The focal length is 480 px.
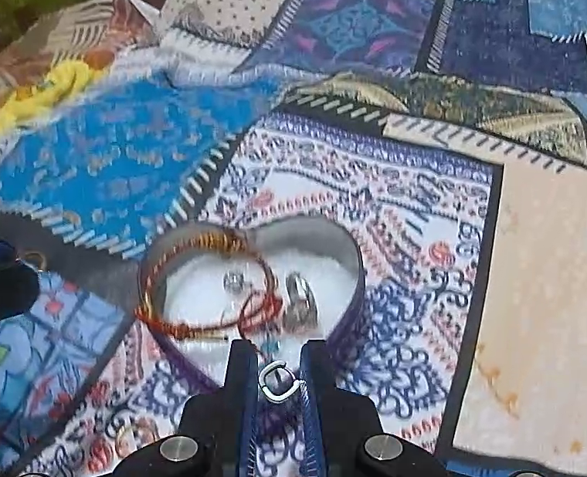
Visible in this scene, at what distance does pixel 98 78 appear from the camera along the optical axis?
2.300ft

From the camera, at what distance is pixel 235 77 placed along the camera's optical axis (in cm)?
49.3

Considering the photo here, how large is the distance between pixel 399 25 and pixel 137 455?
0.570 meters

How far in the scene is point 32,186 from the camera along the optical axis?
1.074 feet

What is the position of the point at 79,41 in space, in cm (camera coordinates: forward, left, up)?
(100.7, 51.3, 48.2)

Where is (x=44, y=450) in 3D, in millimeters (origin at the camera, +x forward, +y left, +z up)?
(189, 117, -101)

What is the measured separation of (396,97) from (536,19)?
0.396 meters

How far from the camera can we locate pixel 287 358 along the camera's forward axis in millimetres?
187

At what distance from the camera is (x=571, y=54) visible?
20.26 inches

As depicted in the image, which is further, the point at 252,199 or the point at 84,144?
the point at 84,144

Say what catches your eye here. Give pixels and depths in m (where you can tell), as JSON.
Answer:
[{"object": "purple heart-shaped tin", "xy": [359, 289], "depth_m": 0.201}, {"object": "gold ring", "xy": [34, 260]}, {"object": "small silver ring", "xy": [278, 381]}]

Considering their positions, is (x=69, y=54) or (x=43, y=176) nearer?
(x=43, y=176)

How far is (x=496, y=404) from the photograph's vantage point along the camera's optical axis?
190mm

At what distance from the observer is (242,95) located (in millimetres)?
413

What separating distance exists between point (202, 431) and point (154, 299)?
12.7 cm

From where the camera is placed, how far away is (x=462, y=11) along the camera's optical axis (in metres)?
0.591

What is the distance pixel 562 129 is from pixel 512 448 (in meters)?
0.258

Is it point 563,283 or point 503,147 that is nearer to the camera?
point 563,283
